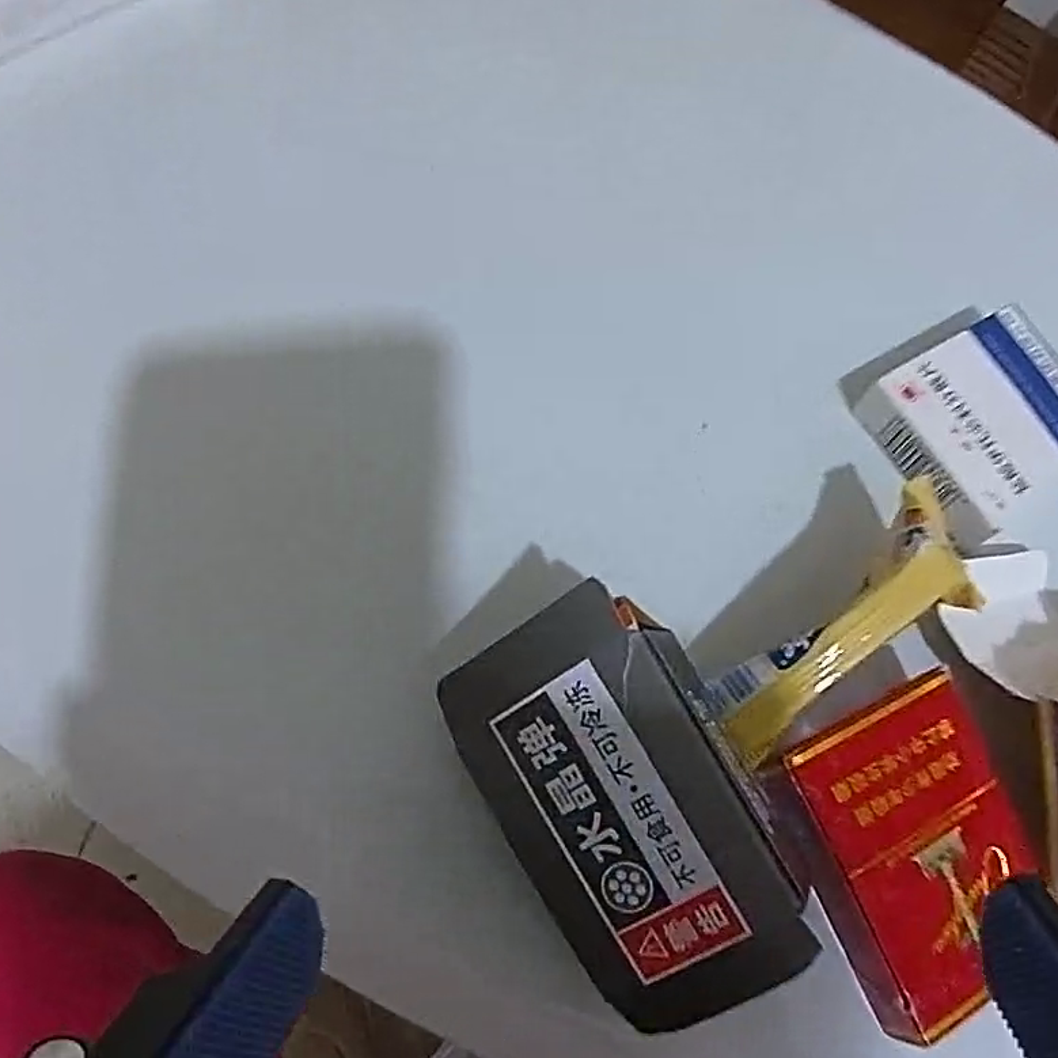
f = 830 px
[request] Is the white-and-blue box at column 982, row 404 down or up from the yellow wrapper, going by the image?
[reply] Up
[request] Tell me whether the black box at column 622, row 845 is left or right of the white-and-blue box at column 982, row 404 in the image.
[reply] Left
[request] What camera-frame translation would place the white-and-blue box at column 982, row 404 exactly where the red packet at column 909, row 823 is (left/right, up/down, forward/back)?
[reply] Left: 1.7 inches / down: 4.9 inches / back: 1.9 inches
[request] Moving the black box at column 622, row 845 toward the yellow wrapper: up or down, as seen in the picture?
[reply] Up
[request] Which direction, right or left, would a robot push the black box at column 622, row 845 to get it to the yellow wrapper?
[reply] Right
